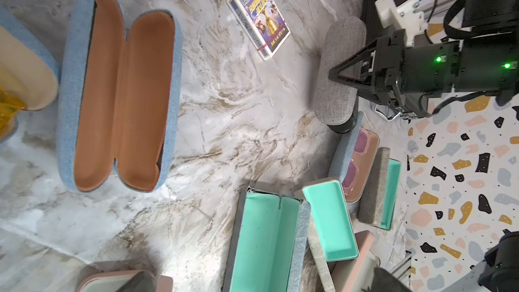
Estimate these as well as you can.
[request] How much should the claw move across and up or down to aim at the blue case located at (77, 59) (centimeters)?
[reply] 13.0 cm left and 7.6 cm up in the gripper frame.
[request] Give me the depth of the blue case located at (77, 59). In centimeters, please.
[reply] Depth: 15.3 cm.
